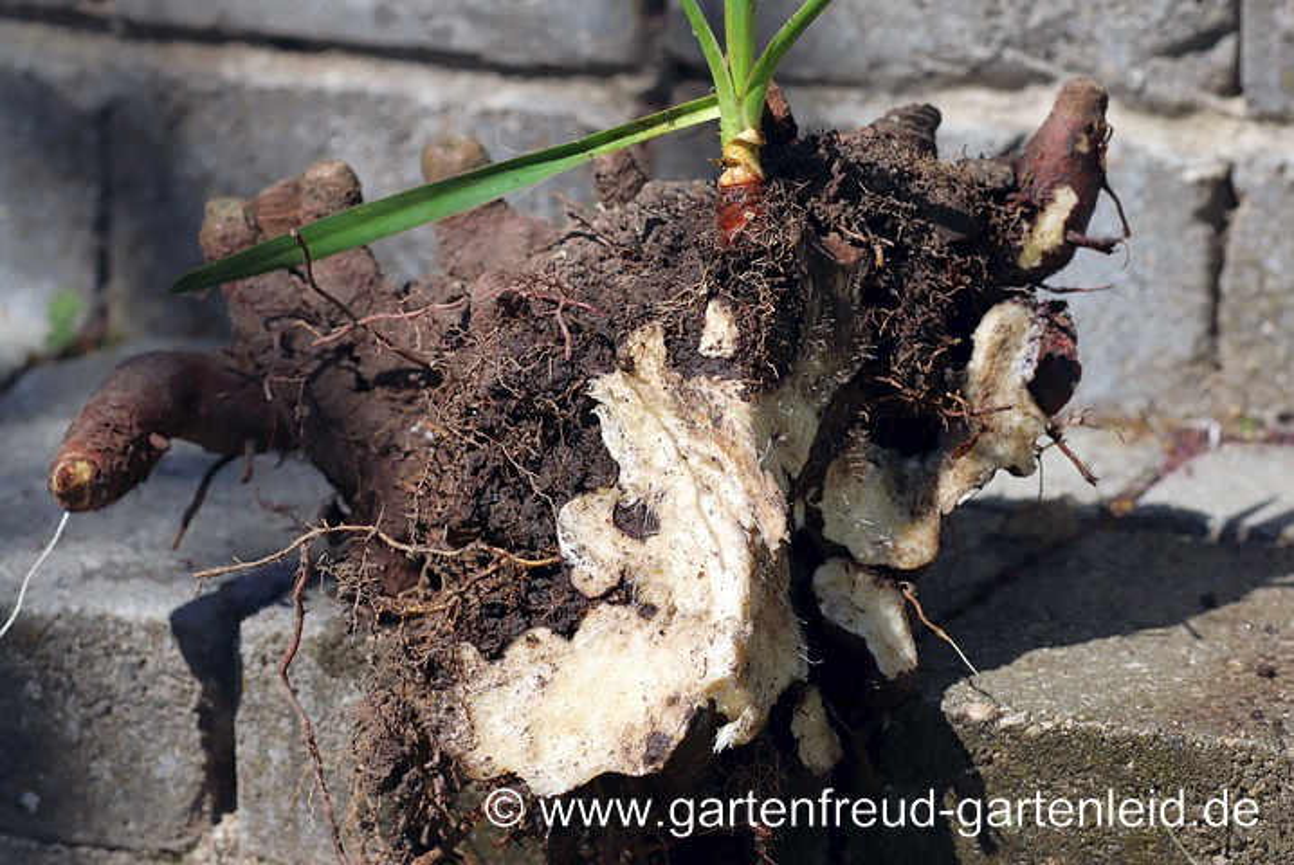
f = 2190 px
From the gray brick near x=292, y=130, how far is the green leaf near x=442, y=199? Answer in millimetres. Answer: 336
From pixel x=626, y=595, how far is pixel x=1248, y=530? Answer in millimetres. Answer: 272
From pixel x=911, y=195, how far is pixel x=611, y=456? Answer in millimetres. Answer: 111
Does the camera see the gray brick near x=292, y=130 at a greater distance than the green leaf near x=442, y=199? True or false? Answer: True
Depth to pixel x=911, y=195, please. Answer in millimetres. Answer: 575
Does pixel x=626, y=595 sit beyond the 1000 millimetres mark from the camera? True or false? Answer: False
